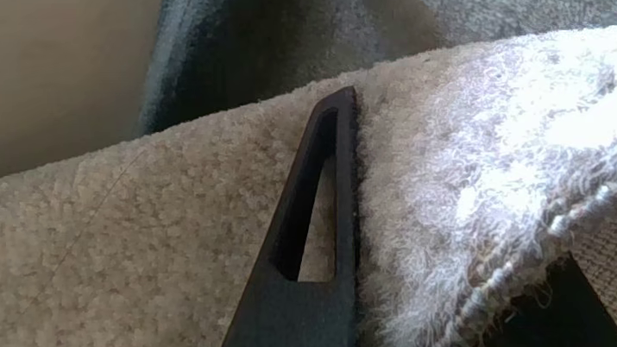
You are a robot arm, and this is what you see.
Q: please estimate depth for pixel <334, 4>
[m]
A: Depth: 0.389 m.
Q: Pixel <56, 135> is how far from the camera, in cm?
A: It's 25.0 cm away.
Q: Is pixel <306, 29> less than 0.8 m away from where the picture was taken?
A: Yes.
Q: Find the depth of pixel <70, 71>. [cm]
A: Pixel <70, 71> sits about 22.7 cm away.
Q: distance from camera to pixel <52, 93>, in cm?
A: The depth is 23.0 cm.
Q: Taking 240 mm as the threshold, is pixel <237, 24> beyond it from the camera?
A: Yes.
